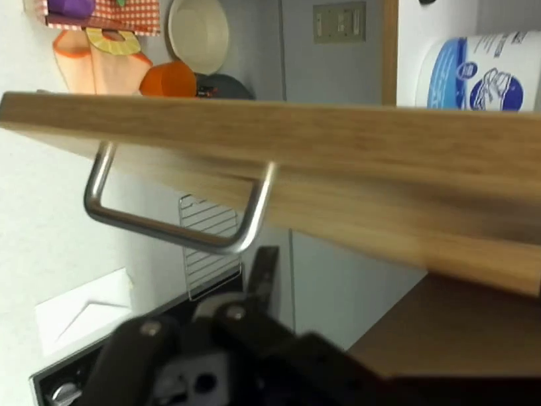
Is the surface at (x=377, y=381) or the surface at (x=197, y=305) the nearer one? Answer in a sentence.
The surface at (x=377, y=381) is the nearer one.
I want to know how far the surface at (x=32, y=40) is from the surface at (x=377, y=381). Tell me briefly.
Somewhere around 79.0 cm.
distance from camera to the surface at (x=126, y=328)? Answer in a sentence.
I'd estimate 11.1 cm.
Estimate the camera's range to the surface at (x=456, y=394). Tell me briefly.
About 8.9 cm from the camera.
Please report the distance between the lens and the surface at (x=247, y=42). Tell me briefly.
About 103.3 cm.
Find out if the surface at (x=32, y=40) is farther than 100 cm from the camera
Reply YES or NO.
NO.
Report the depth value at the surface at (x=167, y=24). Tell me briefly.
Maybe 89.0 cm.
